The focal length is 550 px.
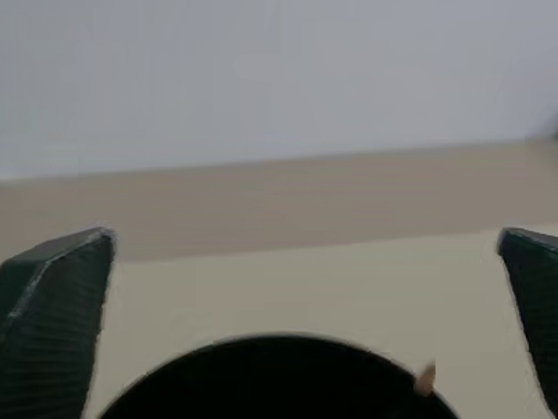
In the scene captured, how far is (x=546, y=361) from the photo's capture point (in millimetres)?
86

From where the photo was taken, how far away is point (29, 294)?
0.221ft

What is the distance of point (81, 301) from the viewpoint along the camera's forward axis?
0.270 feet

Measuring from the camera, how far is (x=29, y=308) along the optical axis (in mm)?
67

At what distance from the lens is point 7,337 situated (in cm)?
6.2

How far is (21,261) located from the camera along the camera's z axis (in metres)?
0.08

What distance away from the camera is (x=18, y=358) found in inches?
2.51

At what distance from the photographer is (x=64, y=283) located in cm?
7.7

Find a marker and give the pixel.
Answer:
(425,380)
